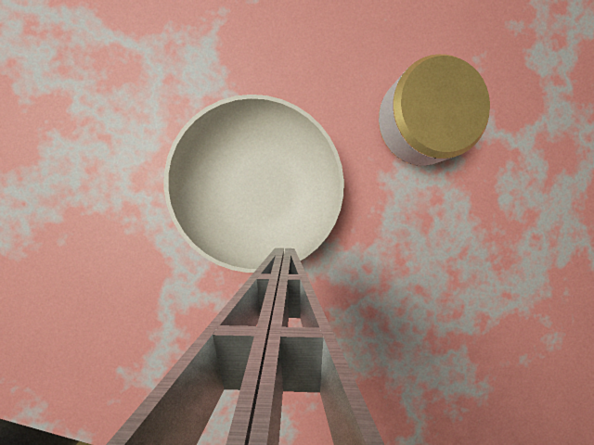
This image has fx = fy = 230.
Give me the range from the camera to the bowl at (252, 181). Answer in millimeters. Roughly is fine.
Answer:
200 mm.
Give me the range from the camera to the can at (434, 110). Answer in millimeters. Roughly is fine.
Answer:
181 mm.
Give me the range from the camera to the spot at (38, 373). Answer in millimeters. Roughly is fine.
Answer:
191 mm.
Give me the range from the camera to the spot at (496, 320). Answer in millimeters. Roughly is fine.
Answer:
230 mm.
